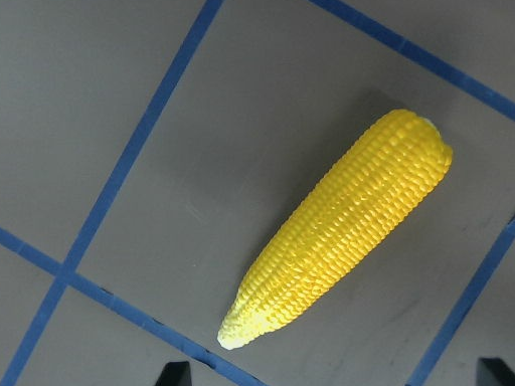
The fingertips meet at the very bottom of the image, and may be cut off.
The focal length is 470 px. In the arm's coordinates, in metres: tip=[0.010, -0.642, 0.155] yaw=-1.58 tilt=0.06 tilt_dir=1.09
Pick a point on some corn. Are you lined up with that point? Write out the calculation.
Corn: pixel (401, 157)
Spot straight below the gripper: (326, 288)
Error right in the picture ~ 0.041 m
Error up in the picture ~ 0.075 m
Picture right, in the arm's axes = (cos(yaw), sin(yaw)) = (cos(-1.58), sin(-1.58)) = (-0.009, -1.000)
Picture up, in the arm's axes = (-sin(yaw), cos(yaw)) = (1.000, -0.009)
Move = error right * picture right + error up * picture up = 0.041 * (-0.009, -1.000) + 0.075 * (1.000, -0.009) = (0.075, -0.042) m
Target = tip + move = (0.010, -0.642) + (0.075, -0.042) = (0.085, -0.684) m
Distance to move = sqrt(0.075**2 + (-0.042)**2) = 0.086 m
Lined up (within 0.02 m)? 0.086 >= 0.02, so no
